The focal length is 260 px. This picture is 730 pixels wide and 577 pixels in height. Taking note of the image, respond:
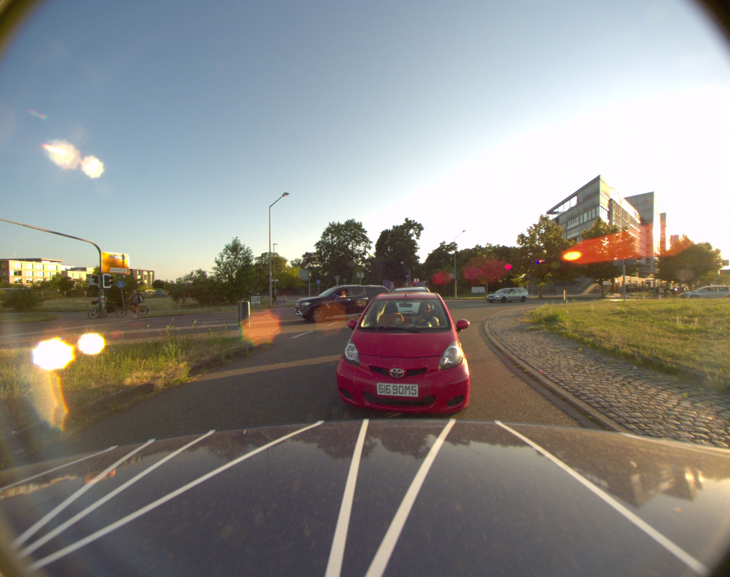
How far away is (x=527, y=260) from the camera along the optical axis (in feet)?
131

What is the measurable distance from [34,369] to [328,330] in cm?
748

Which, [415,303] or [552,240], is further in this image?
[552,240]

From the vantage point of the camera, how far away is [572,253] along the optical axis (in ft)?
135

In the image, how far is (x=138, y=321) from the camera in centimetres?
1621

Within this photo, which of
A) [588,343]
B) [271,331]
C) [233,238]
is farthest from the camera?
[233,238]

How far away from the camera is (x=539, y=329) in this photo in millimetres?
8848

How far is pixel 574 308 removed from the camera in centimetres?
1466

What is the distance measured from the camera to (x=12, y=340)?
33.2 ft

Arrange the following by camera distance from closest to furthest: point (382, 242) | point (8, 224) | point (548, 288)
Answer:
point (8, 224) → point (382, 242) → point (548, 288)

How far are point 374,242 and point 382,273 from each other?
16.8 m

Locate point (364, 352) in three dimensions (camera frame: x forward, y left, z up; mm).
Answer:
(3237, 22, -767)

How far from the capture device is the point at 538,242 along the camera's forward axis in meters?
43.7

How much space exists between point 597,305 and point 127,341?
24.2 metres

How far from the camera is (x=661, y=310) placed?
11323 mm

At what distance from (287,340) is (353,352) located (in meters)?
6.04

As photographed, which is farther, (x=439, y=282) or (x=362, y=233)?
(x=362, y=233)

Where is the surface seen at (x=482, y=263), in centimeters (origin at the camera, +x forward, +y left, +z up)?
(4088, -1857, 451)

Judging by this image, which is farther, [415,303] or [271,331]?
[271,331]

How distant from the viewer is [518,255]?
40794mm

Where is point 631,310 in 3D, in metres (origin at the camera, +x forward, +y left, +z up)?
(11.62, -12.01, -0.88)

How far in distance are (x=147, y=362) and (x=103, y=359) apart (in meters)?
1.47

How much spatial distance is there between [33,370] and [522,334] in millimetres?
11838
